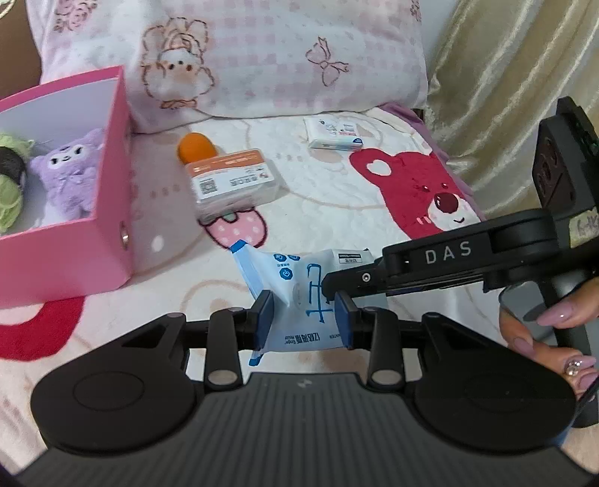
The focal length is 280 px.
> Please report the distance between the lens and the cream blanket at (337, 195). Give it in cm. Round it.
33
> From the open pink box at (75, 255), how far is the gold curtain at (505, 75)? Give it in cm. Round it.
91
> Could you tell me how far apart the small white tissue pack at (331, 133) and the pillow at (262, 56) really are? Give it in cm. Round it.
14
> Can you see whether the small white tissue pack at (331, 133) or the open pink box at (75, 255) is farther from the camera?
small white tissue pack
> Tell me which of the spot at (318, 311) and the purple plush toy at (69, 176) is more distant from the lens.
purple plush toy at (69, 176)
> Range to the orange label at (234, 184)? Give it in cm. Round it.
27
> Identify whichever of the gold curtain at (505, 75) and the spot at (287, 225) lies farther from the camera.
gold curtain at (505, 75)
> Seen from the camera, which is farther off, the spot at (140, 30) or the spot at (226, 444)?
spot at (140, 30)
